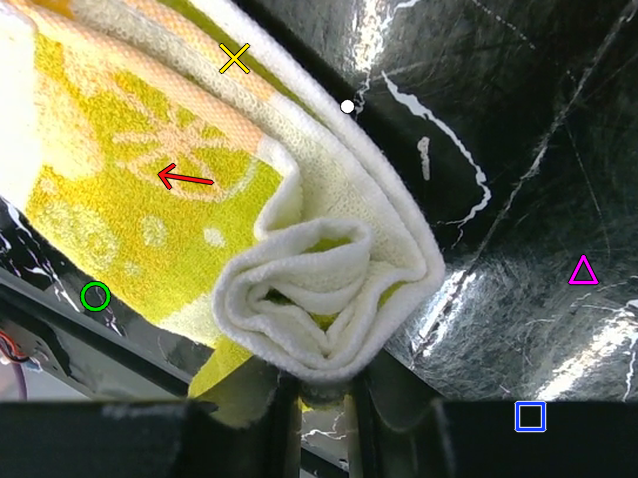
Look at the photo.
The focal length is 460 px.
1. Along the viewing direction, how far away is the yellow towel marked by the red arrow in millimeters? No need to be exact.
133mm
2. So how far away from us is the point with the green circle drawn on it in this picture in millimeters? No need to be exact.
260mm
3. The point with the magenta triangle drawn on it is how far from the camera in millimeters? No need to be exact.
107mm
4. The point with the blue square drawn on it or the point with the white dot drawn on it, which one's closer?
The point with the blue square drawn on it
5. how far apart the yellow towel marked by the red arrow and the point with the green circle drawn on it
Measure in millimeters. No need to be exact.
159mm
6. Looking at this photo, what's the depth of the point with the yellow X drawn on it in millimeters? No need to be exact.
106mm
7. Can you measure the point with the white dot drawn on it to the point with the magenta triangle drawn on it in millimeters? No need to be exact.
68mm
